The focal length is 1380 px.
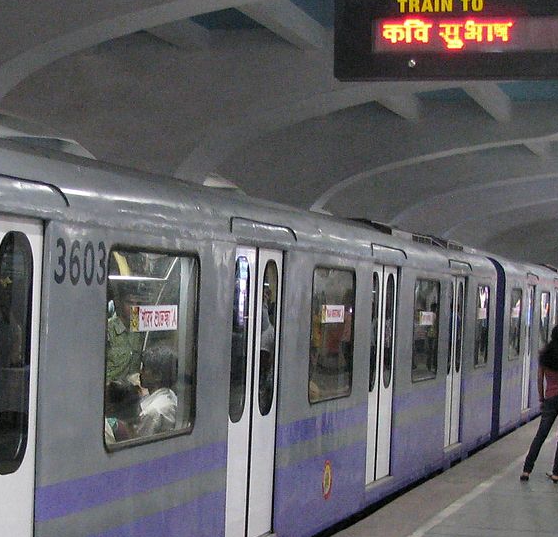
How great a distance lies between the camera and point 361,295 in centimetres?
1120

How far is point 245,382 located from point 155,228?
1855 mm

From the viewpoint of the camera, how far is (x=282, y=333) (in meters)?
9.21

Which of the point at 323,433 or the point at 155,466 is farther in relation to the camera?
the point at 323,433

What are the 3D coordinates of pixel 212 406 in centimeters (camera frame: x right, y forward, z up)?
(-39, 796, -80)

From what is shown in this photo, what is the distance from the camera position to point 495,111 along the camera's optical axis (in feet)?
74.6

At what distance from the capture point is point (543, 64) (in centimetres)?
922

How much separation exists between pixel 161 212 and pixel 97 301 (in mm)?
920

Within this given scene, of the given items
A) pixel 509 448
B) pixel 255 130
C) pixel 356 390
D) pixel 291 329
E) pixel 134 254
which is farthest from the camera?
pixel 255 130

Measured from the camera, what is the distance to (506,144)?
24.8 metres

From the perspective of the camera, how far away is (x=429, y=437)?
14138 millimetres

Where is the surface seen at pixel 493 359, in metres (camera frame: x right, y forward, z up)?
(2.82, 17.99, -1.19)

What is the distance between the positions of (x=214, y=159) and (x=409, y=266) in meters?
8.08

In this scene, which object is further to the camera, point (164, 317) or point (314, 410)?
point (314, 410)

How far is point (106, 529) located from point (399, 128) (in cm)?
1906

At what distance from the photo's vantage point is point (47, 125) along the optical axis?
20.8m

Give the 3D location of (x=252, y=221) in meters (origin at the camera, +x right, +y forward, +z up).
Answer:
(-0.16, 8.55, 0.29)

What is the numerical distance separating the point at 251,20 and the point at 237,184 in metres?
8.27

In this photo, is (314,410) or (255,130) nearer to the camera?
(314,410)

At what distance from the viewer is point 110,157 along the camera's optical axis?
2027 centimetres

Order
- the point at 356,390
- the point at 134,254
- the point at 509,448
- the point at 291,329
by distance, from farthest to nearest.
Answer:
the point at 509,448, the point at 356,390, the point at 291,329, the point at 134,254

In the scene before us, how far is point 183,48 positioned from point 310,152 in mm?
6844

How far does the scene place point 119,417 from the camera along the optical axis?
6.81 m
